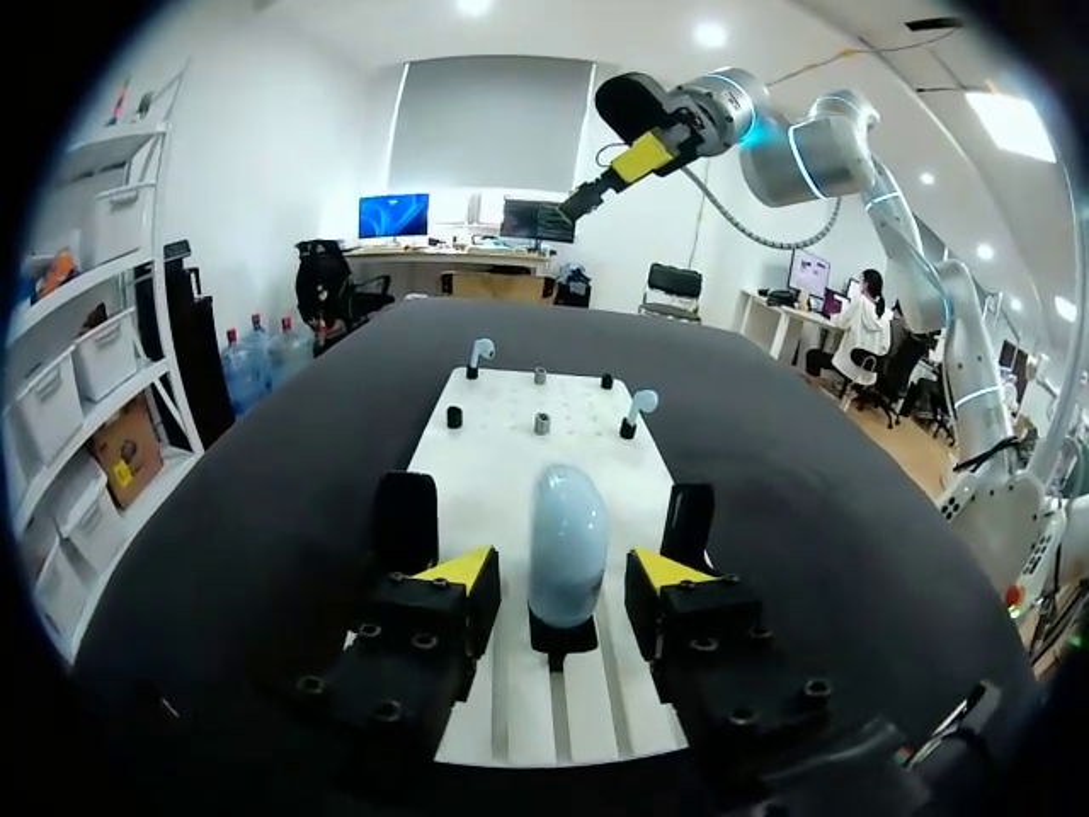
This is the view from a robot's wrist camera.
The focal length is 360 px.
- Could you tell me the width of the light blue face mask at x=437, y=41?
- I don't see the light blue face mask anywhere in the frame.
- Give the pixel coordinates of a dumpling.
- This photo doesn't show any dumpling.
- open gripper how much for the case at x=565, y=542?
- 0.9 inches or so.
